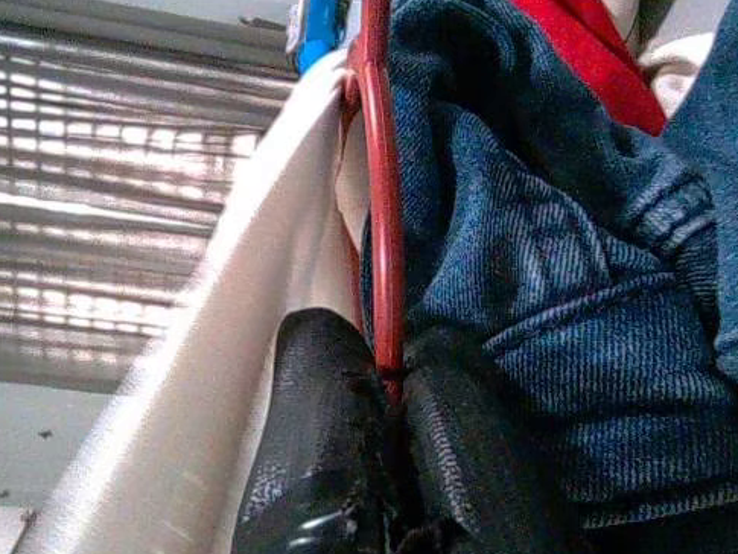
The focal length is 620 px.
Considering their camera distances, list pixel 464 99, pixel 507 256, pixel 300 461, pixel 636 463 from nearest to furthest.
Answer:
1. pixel 300 461
2. pixel 636 463
3. pixel 507 256
4. pixel 464 99

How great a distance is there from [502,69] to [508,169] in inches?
1.31

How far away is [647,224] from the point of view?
0.12 meters

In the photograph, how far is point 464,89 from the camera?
0.474ft

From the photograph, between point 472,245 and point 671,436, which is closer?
point 671,436

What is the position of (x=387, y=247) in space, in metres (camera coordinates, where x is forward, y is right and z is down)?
(0.091, 0.003, -0.004)

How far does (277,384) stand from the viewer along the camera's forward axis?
0.08 meters

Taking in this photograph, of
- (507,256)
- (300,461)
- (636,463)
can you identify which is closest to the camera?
(300,461)

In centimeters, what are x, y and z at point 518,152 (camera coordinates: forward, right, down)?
(14.3, 3.4, -2.8)

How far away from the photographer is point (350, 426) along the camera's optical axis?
0.06 meters

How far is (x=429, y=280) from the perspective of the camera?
11.9cm

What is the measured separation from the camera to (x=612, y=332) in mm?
99

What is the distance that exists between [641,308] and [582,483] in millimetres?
29

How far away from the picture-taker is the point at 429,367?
7.9cm

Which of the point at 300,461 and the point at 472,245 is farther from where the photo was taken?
the point at 472,245

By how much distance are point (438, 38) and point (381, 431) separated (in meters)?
0.10

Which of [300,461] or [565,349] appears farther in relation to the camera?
[565,349]

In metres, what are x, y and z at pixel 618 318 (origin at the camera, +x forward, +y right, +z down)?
(0.100, 0.040, 0.007)

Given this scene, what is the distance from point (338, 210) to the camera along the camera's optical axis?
0.12 m

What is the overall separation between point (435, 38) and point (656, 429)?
93 mm

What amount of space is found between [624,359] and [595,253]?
2.0 centimetres

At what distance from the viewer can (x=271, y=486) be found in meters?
0.06
